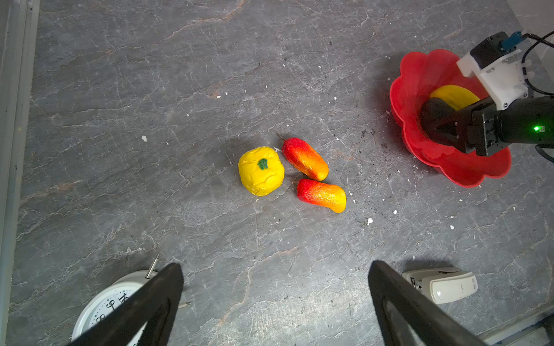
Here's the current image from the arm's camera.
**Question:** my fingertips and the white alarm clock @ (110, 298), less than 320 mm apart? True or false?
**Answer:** True.

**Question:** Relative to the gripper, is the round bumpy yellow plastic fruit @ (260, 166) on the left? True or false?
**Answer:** True.

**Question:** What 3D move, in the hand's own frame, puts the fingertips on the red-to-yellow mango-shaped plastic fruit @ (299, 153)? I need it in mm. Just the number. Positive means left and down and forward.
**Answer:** -37, 30, 213

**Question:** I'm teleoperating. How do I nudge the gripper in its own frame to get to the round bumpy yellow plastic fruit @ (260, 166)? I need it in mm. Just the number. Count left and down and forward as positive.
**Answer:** 18, 25, 162

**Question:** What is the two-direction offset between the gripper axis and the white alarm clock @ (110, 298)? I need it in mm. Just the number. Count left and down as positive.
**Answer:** 177, 126

